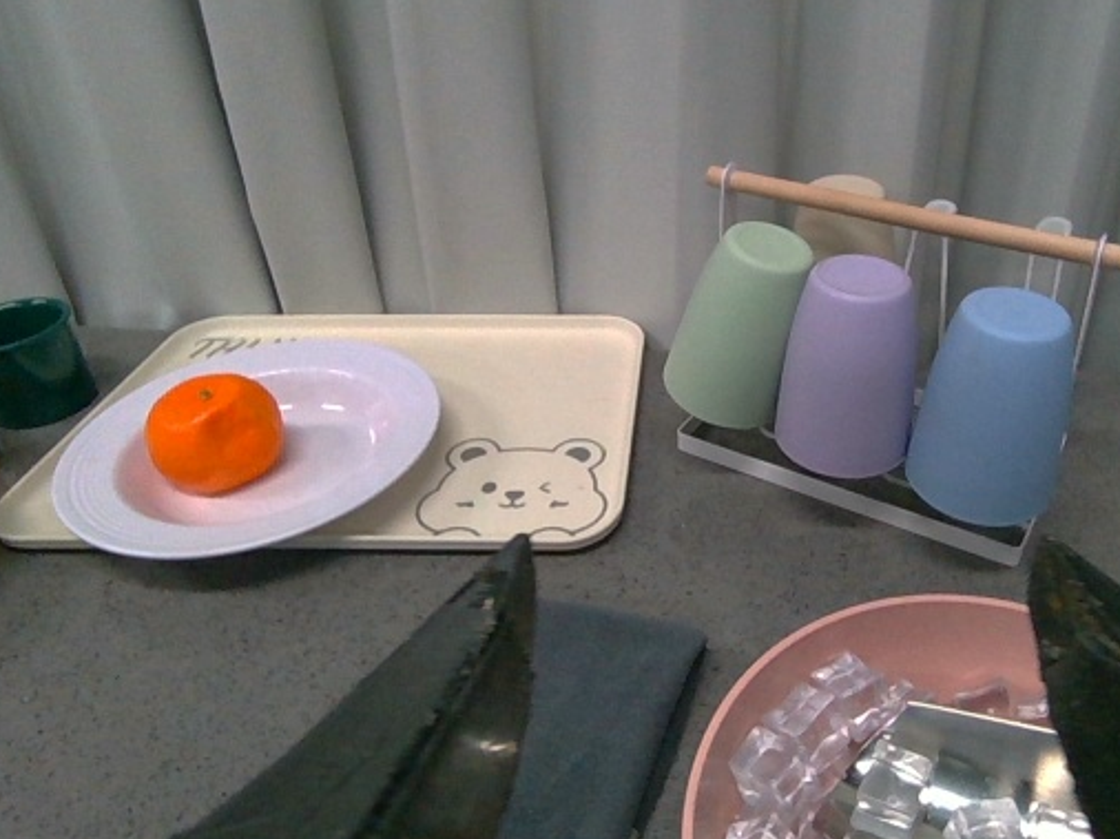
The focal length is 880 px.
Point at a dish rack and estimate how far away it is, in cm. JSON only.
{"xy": [886, 499], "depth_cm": 53.1}
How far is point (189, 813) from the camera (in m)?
0.373
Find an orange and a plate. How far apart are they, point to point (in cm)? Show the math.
Orange: pixel (218, 426), depth ≈ 52.2 cm
Plate: pixel (361, 406), depth ≈ 61.9 cm
Difference across the image ≈ 5.1 cm
Depth difference = 61.9 - 52.2 = 9.7 cm
Total distance = √(difference across the image² + depth difference²) = √(5.1² + 9.7²) = 11.0 cm
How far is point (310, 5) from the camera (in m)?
0.601
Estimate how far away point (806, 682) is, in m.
0.329
